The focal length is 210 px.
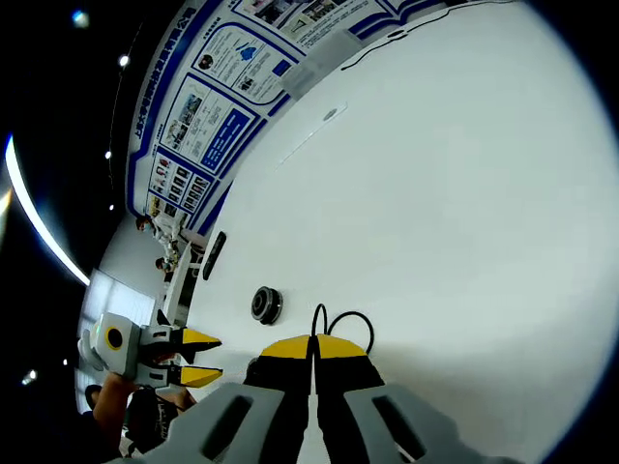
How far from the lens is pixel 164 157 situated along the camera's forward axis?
6.939 feet

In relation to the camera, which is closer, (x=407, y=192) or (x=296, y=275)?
(x=407, y=192)

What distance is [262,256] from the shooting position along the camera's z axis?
31.4 cm

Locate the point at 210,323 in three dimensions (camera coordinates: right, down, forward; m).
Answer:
(-0.228, 0.185, 0.384)

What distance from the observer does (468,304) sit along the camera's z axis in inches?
3.49

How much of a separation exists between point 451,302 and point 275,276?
0.21 m

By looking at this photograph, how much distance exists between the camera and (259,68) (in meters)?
1.40

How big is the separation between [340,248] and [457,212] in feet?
0.36

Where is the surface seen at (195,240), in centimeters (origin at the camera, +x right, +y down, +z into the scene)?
(-139.1, 0.7, 214.0)

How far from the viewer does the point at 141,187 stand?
249.3 cm

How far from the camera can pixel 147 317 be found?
271.3 centimetres

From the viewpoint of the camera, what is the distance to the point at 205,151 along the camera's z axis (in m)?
2.15

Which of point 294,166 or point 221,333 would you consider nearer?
point 221,333

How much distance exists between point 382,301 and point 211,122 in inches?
98.86

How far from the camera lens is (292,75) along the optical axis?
0.74 metres

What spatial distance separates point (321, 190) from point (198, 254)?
208.1cm

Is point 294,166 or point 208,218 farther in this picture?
point 208,218
